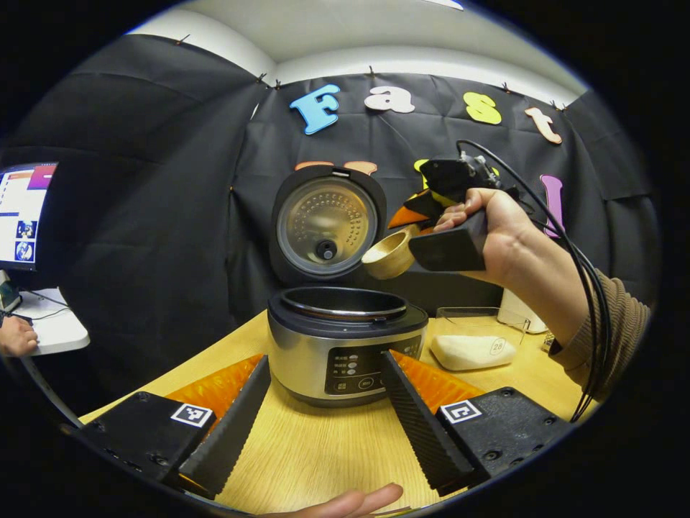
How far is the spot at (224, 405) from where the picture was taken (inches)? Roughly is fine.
approximately 3 inches
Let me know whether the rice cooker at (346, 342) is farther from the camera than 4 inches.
yes
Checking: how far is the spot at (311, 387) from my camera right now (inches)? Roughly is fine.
approximately 8 inches
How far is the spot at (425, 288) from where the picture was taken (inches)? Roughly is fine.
approximately 28 inches
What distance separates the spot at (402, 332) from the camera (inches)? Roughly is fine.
approximately 9 inches
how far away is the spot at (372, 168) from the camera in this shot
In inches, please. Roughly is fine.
approximately 29 inches
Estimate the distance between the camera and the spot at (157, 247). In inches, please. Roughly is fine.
approximately 22 inches
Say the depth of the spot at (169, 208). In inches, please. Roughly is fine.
approximately 23 inches
